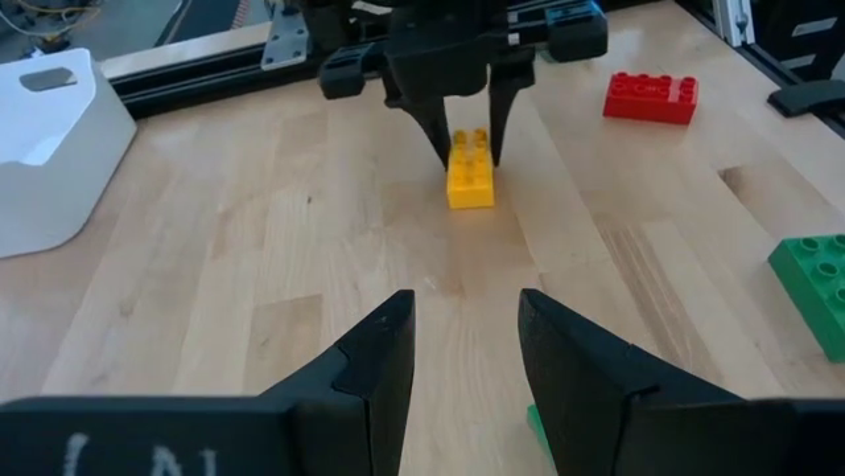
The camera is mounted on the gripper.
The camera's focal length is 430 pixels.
is the green block at column 808, row 258 farther than 10 centimeters from the gripper fingertips, measured straight-line? Write 1 for yes and 0 for no. 1
The yellow block at column 470, row 160 won't move. To reach it, does the green block at column 808, row 258 go up or down in the image? Up
To line the gripper up with the small red block at column 647, row 98 along the image's horizontal axis, should it move left or right? Right
